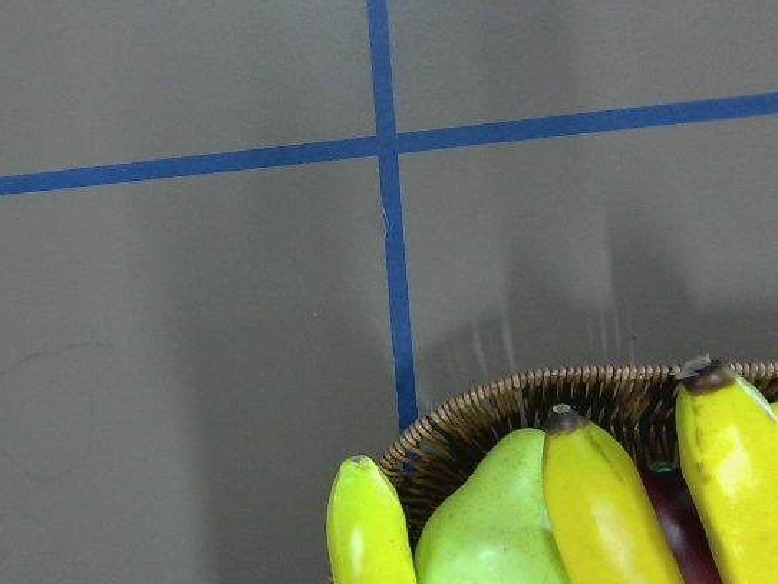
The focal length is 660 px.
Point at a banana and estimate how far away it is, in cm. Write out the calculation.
Position in the image: (620, 563)
Edge pixels: (554, 534), (648, 497)
Span in pixels = √((648 - 554)² + (534 - 497)²) = 101 px
True span ≈ 3.5 cm
Distance from the camera = focal length · true span / span in pixels = 660 · 3.5 / 101 = 22.9 cm
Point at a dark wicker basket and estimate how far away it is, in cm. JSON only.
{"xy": [438, 451], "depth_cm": 30.8}
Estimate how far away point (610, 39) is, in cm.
32.2
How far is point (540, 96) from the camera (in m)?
0.326
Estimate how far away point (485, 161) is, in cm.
33.0
